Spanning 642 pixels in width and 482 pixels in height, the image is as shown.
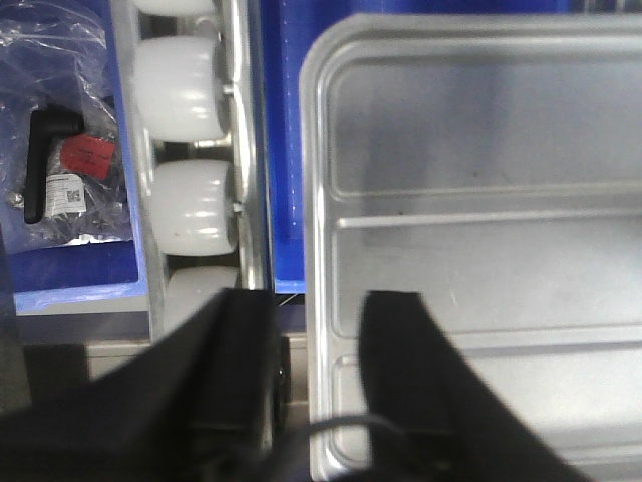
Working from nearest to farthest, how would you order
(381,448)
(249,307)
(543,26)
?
(381,448)
(249,307)
(543,26)

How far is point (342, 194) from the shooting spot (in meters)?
0.147

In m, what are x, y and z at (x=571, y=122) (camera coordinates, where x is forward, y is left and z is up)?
(0.145, -0.076, 0.028)

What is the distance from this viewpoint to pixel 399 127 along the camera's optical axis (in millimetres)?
143

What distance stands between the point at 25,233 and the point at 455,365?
0.659m

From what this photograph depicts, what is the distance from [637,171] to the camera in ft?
0.490

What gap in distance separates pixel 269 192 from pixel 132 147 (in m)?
0.048

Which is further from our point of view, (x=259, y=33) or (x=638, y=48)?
(x=259, y=33)

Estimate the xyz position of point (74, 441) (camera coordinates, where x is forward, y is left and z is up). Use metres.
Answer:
(0.058, 0.027, -0.026)

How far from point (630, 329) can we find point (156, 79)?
6.53 inches

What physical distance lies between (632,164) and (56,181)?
0.622 meters

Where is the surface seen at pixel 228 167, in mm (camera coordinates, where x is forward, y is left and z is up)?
(160, 26, 17)

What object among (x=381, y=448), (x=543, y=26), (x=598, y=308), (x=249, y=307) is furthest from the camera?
(x=598, y=308)

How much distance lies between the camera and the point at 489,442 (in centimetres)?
6.8

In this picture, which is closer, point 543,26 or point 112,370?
point 112,370

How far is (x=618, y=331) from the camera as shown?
0.520ft

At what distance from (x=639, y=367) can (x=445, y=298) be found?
6.8cm

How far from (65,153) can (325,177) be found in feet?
1.860

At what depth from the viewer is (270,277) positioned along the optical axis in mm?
181

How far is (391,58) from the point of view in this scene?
13.7cm

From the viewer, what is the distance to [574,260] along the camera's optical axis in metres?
0.154

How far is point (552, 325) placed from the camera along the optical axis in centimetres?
15.8

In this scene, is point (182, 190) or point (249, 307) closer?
point (249, 307)
